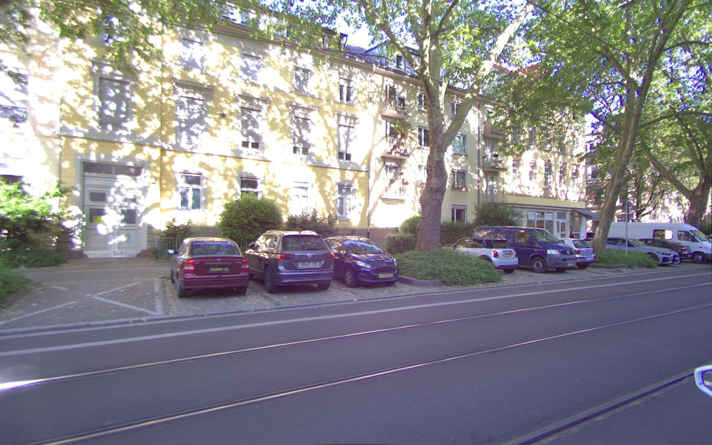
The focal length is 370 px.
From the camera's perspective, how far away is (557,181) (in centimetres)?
3726

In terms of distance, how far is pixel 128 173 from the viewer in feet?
57.5

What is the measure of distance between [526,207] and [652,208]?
86.4 ft

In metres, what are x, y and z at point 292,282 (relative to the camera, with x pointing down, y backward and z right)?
(1.43, -9.48, -1.73)

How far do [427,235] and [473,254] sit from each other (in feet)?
5.81

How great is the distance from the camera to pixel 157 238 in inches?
635

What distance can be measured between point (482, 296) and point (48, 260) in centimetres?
1542

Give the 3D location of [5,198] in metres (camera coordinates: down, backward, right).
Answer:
(-0.93, -13.16, -12.75)

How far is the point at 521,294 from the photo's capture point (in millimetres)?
9036

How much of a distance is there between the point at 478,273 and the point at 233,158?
14.7 metres

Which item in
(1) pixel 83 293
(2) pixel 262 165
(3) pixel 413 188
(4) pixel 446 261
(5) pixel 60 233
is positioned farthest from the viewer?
(3) pixel 413 188

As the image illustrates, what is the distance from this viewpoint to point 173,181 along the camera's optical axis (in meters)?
18.9

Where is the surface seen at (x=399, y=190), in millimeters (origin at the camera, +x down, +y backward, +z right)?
(-2389, -26359, 2946)

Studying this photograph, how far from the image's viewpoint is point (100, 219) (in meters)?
17.0

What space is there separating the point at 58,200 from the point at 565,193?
40369mm

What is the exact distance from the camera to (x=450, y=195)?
95.7ft

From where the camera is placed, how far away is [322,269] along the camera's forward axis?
32.4ft

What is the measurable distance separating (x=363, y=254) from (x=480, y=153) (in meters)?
23.2

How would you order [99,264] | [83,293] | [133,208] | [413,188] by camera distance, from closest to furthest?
[83,293] → [99,264] → [133,208] → [413,188]

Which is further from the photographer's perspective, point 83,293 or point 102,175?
point 102,175

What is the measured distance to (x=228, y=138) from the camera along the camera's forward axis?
20327 mm

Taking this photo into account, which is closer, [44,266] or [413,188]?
[44,266]

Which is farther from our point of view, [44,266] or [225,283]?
[44,266]
